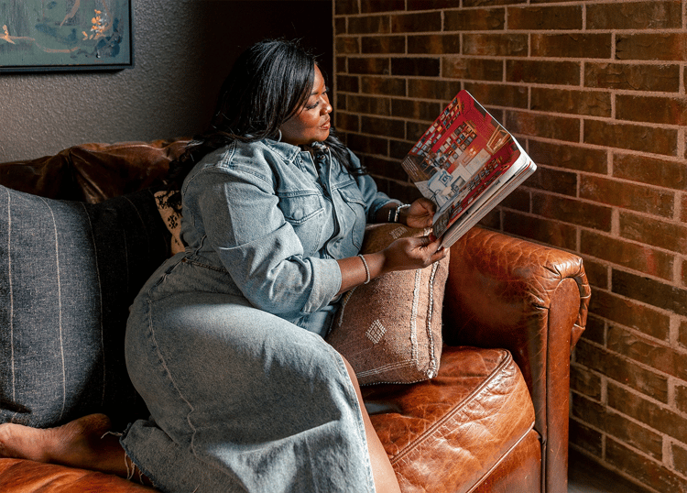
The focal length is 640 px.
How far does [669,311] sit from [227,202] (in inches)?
46.5

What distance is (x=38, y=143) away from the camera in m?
2.16

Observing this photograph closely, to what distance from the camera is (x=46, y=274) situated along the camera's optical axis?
151 cm

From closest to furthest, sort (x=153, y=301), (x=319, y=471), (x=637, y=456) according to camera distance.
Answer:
(x=319, y=471), (x=153, y=301), (x=637, y=456)

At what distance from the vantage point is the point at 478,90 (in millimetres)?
2117

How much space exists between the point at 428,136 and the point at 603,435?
1087 millimetres

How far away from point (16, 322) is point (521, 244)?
1.25 meters

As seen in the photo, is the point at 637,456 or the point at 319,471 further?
the point at 637,456

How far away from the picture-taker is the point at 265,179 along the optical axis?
4.90ft

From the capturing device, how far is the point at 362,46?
2.61 meters

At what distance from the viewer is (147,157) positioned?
1.99m

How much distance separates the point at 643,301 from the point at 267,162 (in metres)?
1.09

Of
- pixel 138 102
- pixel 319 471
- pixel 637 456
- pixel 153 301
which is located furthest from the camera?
pixel 138 102

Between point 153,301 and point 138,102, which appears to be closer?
point 153,301

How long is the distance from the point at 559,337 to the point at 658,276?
333mm

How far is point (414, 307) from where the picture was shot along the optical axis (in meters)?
1.60

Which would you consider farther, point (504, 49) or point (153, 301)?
point (504, 49)

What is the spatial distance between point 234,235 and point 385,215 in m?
0.61

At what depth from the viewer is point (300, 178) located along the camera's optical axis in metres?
1.60

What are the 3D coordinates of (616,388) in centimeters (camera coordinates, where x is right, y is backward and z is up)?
(80, -190, -42)

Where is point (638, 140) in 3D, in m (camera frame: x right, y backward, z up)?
(0.77, -1.68, 0.28)

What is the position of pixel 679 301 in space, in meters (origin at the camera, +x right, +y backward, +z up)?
(0.87, -1.67, -0.14)

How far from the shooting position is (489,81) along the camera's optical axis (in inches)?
81.5
